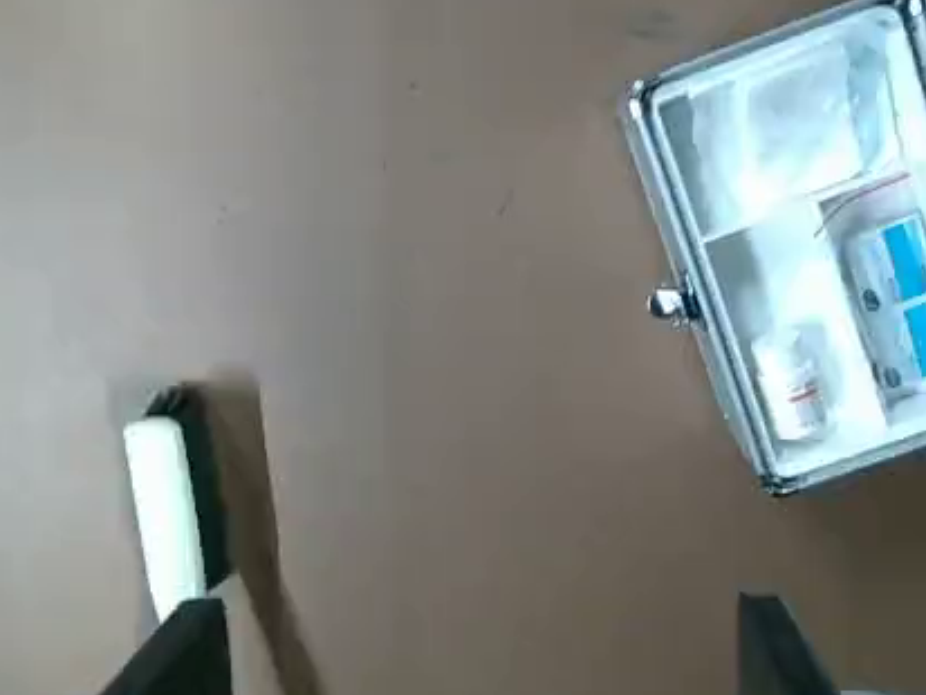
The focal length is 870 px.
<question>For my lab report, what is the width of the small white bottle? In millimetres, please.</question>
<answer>34 mm</answer>
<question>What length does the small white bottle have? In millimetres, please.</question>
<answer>65 mm</answer>
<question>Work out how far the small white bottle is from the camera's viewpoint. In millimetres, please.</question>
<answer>500 mm</answer>
